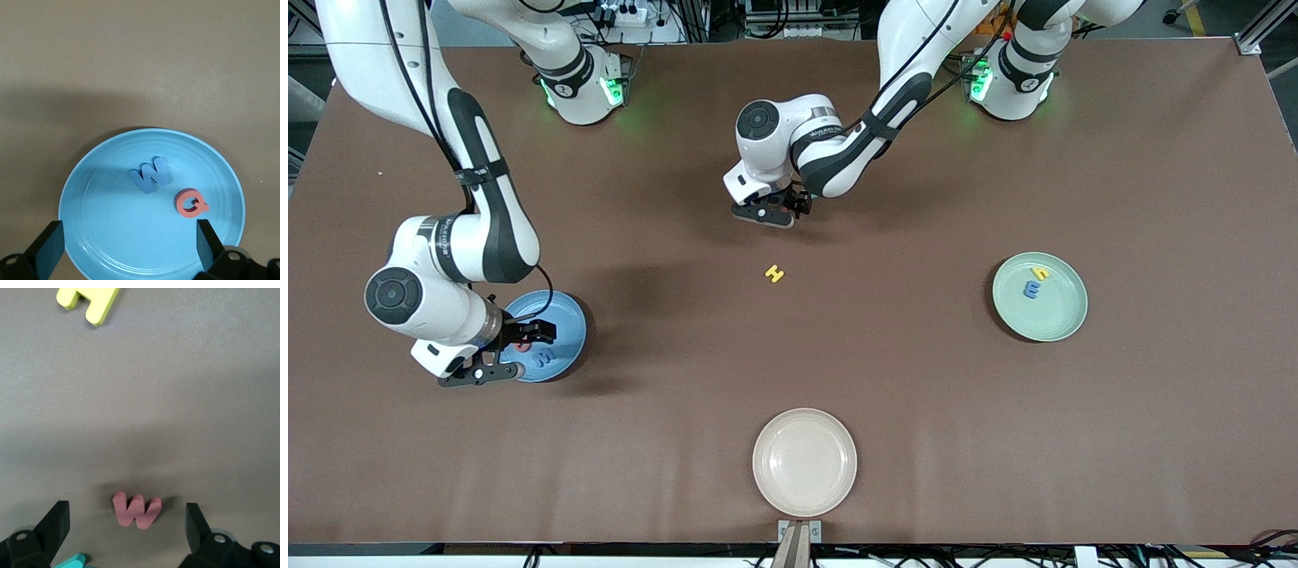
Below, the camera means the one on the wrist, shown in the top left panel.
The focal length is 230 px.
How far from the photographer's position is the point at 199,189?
25.2 cm

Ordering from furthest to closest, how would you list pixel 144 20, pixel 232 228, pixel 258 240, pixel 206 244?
pixel 258 240
pixel 232 228
pixel 144 20
pixel 206 244

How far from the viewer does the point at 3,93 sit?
236 mm

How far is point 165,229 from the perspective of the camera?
0.856 feet

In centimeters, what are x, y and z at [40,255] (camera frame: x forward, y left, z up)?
(11.8, 5.2, -6.0)

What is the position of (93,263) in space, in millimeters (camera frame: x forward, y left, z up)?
(255, 53, -141)

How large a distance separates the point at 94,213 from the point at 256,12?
275 mm

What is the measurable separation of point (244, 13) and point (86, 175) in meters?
0.235

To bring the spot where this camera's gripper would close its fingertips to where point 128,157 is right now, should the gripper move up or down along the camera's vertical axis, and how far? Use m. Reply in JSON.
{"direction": "up", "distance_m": 0.042}

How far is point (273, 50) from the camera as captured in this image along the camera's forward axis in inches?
9.21

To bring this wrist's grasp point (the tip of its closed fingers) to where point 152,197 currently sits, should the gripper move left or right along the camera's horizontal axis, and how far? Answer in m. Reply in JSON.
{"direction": "right", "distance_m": 0.020}

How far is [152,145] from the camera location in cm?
23.8

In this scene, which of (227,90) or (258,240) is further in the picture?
(258,240)

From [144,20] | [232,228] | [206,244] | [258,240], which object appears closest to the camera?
[206,244]

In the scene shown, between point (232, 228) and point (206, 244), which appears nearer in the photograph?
point (206, 244)

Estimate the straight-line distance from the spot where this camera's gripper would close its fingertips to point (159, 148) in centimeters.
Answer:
9.6

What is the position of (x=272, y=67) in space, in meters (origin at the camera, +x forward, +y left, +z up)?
(0.237, -0.142, 0.077)

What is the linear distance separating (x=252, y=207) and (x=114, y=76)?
219 mm

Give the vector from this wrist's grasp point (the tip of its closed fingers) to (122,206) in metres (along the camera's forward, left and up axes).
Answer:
(0.091, 0.013, -0.015)

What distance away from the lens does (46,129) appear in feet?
0.796

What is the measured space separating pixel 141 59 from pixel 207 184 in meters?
0.152

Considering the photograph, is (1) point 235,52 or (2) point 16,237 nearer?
(1) point 235,52

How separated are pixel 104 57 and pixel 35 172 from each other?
0.144 m

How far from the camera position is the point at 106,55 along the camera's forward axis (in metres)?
0.232

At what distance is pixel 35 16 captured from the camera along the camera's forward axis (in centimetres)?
22.4

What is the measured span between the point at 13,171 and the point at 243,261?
0.787 ft

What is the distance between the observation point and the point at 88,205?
25.0 centimetres
